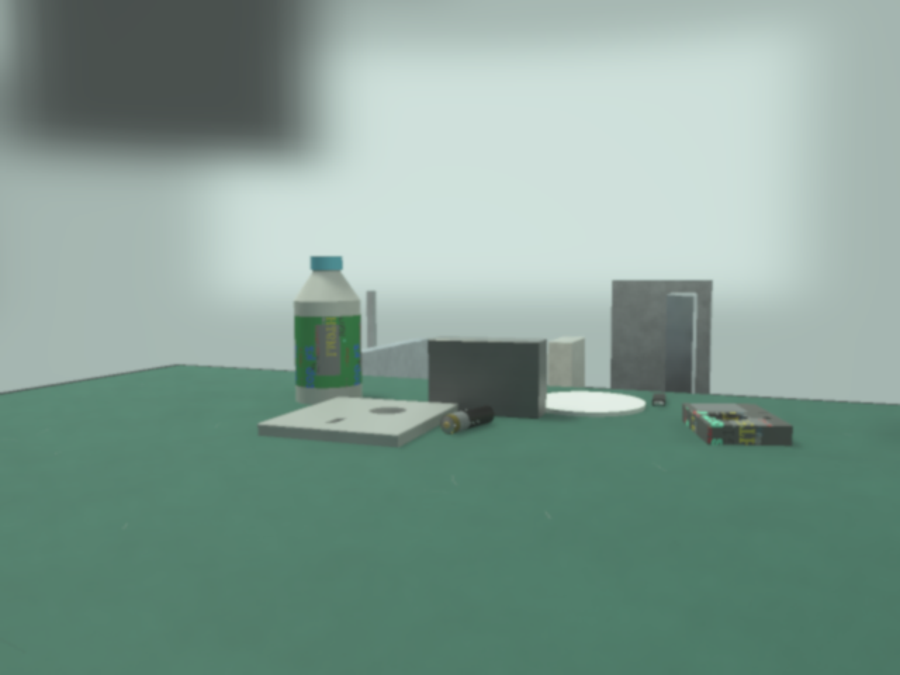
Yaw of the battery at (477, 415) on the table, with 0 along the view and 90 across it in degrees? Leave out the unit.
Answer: 39
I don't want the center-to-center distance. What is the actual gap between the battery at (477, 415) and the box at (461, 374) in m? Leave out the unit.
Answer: 0.024
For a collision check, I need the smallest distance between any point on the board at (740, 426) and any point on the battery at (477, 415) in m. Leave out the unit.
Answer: 0.147
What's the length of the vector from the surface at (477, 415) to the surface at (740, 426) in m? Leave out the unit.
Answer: 0.184
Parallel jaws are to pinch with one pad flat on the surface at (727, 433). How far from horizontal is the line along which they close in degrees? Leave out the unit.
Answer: 0
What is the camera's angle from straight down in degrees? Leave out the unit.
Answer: 85
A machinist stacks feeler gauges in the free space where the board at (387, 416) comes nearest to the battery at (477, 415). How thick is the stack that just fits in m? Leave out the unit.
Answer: 0.011
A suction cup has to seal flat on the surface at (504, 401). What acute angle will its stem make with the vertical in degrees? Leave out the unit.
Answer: 90
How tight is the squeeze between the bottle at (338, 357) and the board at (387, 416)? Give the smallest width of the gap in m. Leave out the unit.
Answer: 0.012
